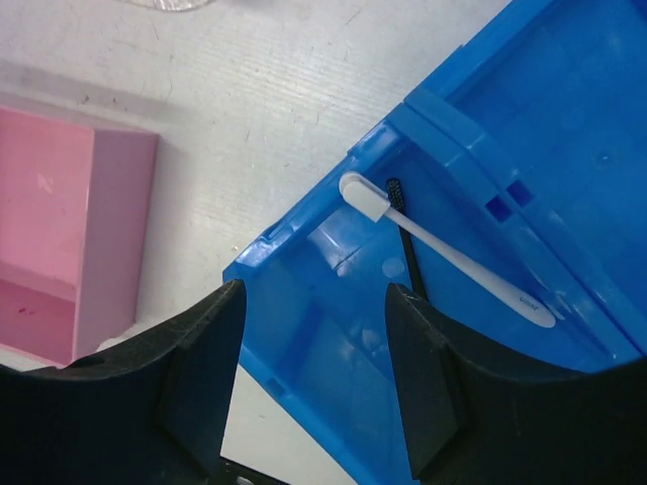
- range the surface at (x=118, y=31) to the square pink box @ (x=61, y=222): 15.9 cm
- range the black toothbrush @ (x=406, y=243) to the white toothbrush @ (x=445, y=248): 4.1 cm
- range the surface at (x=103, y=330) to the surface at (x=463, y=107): 30.7 cm
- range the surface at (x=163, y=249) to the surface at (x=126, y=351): 25.9 cm
